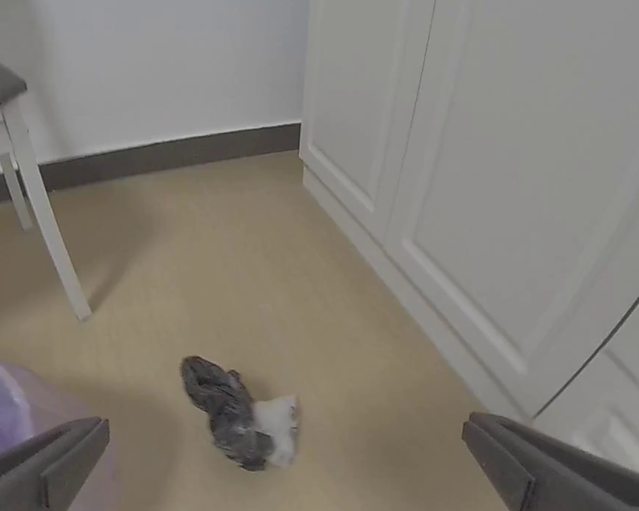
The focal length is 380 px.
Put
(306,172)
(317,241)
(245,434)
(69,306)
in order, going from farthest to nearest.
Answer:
(306,172) > (317,241) > (69,306) > (245,434)

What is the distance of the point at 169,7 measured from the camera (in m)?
0.783

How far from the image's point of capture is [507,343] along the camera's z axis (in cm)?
51.3

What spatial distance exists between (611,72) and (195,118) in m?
0.971

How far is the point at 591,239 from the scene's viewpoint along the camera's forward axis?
14.45 inches

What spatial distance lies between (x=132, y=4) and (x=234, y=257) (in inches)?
25.94

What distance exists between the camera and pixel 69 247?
2.510ft

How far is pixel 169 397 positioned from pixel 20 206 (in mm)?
614

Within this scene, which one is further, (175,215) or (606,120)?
(175,215)

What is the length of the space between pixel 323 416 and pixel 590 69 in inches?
21.87

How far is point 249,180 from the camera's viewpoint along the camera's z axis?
41.55 inches

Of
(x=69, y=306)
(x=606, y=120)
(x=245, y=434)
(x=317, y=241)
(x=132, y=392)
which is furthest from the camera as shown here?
(x=317, y=241)

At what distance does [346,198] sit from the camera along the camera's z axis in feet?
2.696

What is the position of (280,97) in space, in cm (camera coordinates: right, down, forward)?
(-11.0, -46.9, 108.2)

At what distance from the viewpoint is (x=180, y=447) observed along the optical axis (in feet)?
1.614

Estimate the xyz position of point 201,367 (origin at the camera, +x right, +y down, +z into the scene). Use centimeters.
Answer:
(-13.6, 13.2, 42.7)

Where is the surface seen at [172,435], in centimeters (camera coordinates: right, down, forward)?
(-20.8, 26.3, 50.5)

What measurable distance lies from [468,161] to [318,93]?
45.0 centimetres

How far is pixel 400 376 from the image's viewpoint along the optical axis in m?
0.629

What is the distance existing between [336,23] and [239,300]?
57.7 cm

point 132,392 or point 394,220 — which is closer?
point 132,392

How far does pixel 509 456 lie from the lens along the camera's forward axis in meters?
0.078

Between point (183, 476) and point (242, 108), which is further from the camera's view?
point (242, 108)
